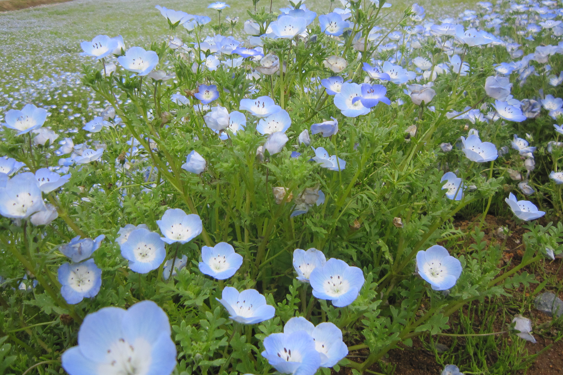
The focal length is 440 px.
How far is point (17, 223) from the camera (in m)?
0.153
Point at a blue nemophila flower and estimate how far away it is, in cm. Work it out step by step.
Location: (121, 350)
Opposite edges: (69, 374), (169, 331)
Size in the image = √((169 − 69)² + (374 − 331)²) = 109 px
Real size ≈ 2.8 cm
Depth = focal length × real size ÷ size in the image = 440 × 2.8 ÷ 109 = 11.3 cm
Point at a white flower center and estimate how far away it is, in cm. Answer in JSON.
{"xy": [125, 362], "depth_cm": 11.4}
